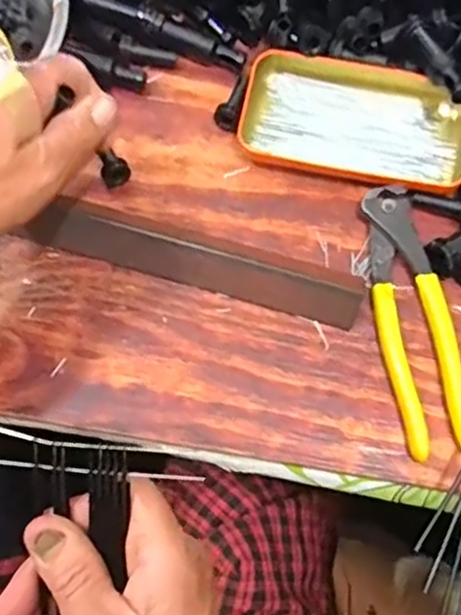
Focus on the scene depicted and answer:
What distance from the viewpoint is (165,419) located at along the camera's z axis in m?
0.392

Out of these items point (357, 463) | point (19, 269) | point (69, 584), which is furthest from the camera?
point (19, 269)

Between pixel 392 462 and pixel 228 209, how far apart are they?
186 mm

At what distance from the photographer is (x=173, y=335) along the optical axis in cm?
41.2

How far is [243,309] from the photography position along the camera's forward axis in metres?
0.416

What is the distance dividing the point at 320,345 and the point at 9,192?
7.76 inches

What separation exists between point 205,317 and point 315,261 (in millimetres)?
77

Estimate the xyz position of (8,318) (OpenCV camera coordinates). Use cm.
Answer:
(-13.6, 0.7, 41.6)

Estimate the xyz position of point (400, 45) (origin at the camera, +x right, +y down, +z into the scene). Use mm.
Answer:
(113, -173, 461)

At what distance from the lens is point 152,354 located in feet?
1.337

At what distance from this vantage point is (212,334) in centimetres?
41.2

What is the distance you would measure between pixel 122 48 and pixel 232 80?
0.075m

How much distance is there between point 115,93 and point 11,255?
133 mm

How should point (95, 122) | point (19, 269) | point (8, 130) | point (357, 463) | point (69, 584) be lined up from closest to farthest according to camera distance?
point (69, 584)
point (8, 130)
point (95, 122)
point (357, 463)
point (19, 269)

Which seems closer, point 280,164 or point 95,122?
point 95,122

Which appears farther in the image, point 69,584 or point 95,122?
point 95,122

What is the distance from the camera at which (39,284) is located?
42.4cm

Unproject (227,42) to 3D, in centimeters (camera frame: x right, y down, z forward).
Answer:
(-0.2, -17.8, 46.8)

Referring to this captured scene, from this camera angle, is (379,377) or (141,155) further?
(141,155)

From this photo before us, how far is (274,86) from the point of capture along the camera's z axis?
45.9cm

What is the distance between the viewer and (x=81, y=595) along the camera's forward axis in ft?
0.886

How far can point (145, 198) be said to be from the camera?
0.444 meters

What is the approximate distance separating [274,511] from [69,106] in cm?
37.0
